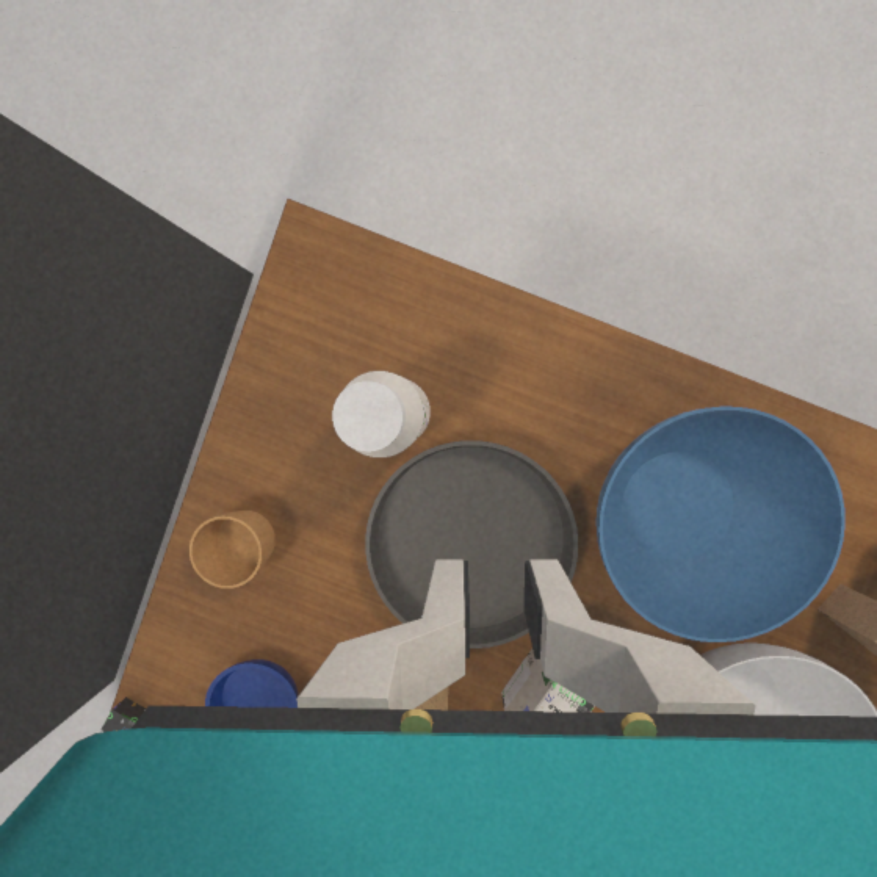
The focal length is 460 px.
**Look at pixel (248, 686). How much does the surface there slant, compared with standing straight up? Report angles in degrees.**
90 degrees

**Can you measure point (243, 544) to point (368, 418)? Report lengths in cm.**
16.4 centimetres

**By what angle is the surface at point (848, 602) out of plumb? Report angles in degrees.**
0 degrees

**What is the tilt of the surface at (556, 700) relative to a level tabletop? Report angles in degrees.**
0 degrees

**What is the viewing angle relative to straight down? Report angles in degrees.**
5 degrees

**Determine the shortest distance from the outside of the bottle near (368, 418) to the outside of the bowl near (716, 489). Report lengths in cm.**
10.2 centimetres

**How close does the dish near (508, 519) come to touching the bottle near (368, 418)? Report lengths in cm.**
0.8 centimetres

